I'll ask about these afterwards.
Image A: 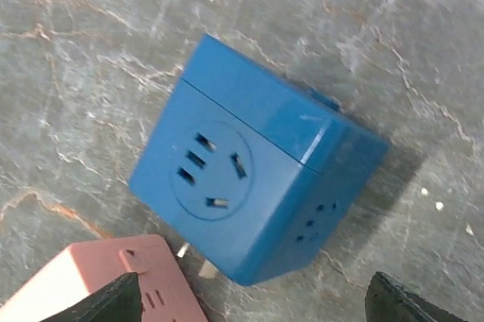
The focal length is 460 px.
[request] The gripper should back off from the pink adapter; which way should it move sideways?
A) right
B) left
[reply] A) right
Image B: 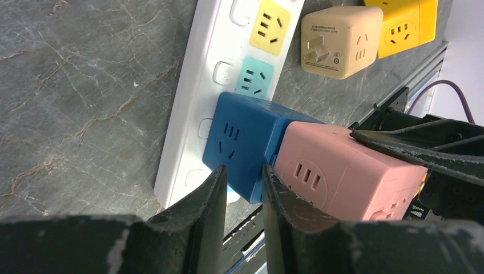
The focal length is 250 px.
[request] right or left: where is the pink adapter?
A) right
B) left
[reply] A) right
